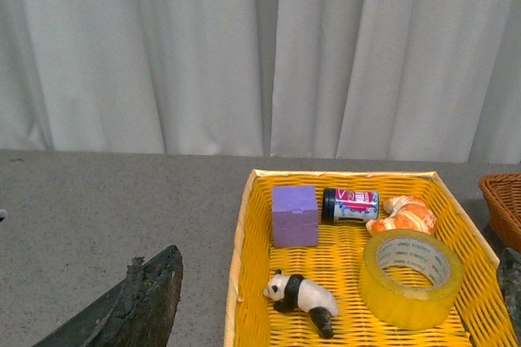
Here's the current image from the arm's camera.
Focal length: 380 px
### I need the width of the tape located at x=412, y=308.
approximately 0.101 meters

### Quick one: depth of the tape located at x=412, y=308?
approximately 0.383 meters

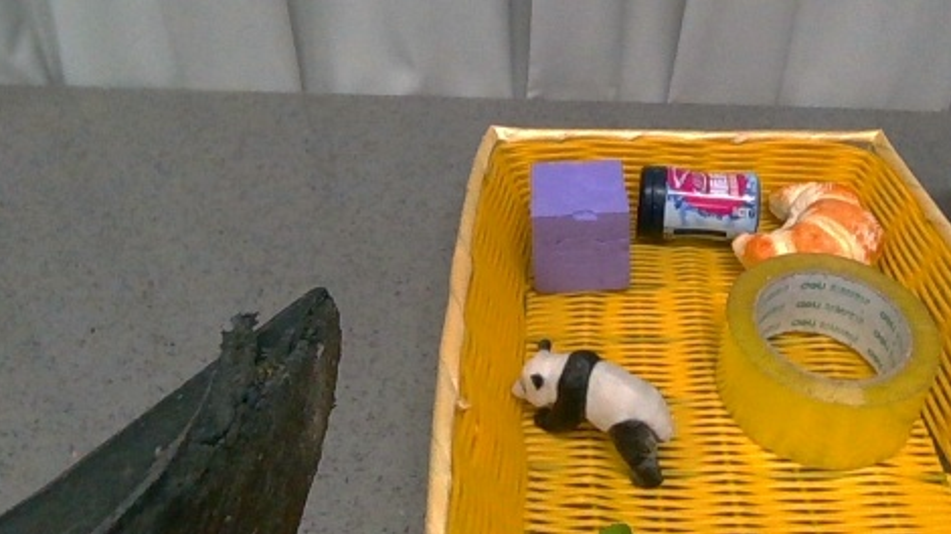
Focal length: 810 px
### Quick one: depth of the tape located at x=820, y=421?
approximately 0.384 meters

